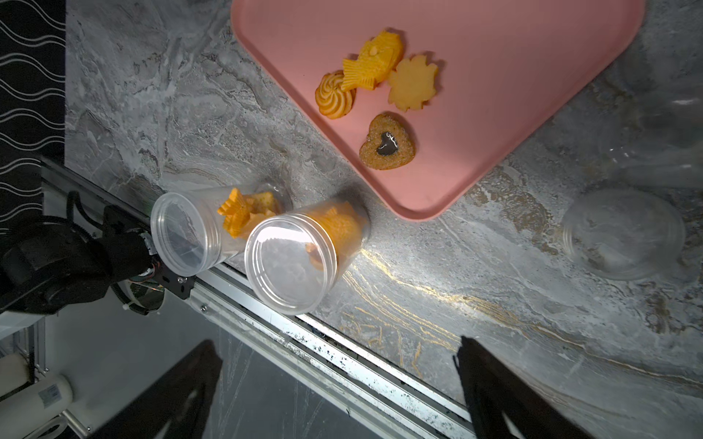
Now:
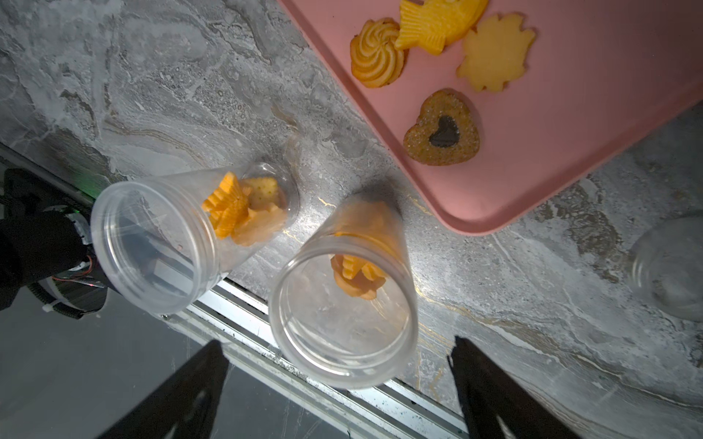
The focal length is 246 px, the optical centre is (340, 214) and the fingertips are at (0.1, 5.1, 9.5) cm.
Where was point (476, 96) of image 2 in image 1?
[406, 114]
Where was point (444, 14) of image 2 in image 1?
[370, 64]
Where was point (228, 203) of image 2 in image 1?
[235, 209]
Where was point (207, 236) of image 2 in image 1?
[214, 231]
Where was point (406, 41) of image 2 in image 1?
[348, 84]
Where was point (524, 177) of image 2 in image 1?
[456, 170]
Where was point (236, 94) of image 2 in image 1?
[246, 136]
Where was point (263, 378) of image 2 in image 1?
[276, 361]
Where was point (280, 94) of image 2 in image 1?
[274, 132]
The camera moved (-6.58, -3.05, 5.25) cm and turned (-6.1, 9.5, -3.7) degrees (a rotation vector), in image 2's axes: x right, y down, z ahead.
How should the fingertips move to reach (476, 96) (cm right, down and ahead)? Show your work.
Same point in image 1: (406, 114)
Lens distortion: small
Without the rotation = (406, 114) rotated by (6.1, -9.5, 3.7) degrees = (373, 89)
Parallax in x = 373 − 476 = -103 px
Pixels from centre = 373 − 340 = 33 px
Depth = (focal length × move right − pixels from centre × move ahead) ÷ parallax = (246 × (-6.58) − 33 × 5.25) ÷ (-103) = (-1618.68 − 173.25) ÷ (-103) = -1791.93 ÷ (-103) = 17.4 cm
Right of the camera ≈ 9.6 cm
Down from the camera ≈ -7.8 cm
From the fingertips = (right, down, depth) − fingertips = (9.6, -7.8, 17.4) − (0.1, 5.1, 9.5) = (9.5, -12.9, 7.9) cm
If I closed now, would that point be between the fingertips? no
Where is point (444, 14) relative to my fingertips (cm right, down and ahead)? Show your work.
Same point in image 1: (370, 64)
Lens distortion: small
Without the rotation = (370, 64) rotated by (6.1, -9.5, 3.7) degrees = (341, 28)
Parallax in x = 341 − 444 = -103 px
Pixels from centre = 341 − 340 = 1 px
Depth = (focal length × move right − pixels from centre × move ahead) ÷ parallax = (246 × (-6.58) − 1 × 5.25) ÷ (-103) = (-1618.68 − 5.25) ÷ (-103) = -1623.93 ÷ (-103) = 15.8 cm
Right of the camera ≈ 6.7 cm
Down from the camera ≈ -12.0 cm
From the fingertips = (right, down, depth) − fingertips = (6.7, -12.0, 15.8) − (0.1, 5.1, 9.5) = (6.6, -17.1, 6.3) cm
If I closed now, would that point be between the fingertips? no
